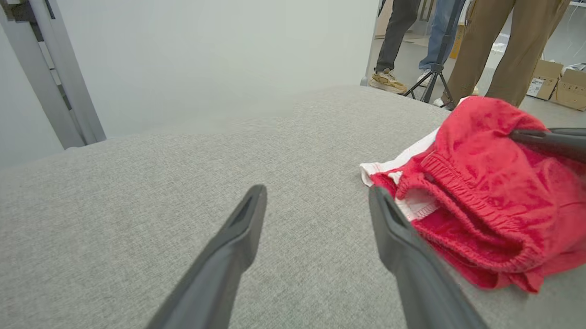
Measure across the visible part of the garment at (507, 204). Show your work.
Actual size ≈ 14.6 cm
Opposite edges: (434, 133), (573, 268)
Size in pixels = √((573 - 434)² + (268 - 133)²) = 194 px
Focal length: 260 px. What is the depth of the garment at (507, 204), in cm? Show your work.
Distance = focal length × actual size / size in pixels = 260 × 14.6 / 194 = 19.6 cm
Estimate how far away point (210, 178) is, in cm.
22.3
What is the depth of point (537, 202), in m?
0.177
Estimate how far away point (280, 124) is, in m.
0.333
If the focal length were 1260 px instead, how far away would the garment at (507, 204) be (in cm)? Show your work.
Distance = focal length × actual size / size in pixels = 1260 × 14.6 / 194 = 94.8 cm
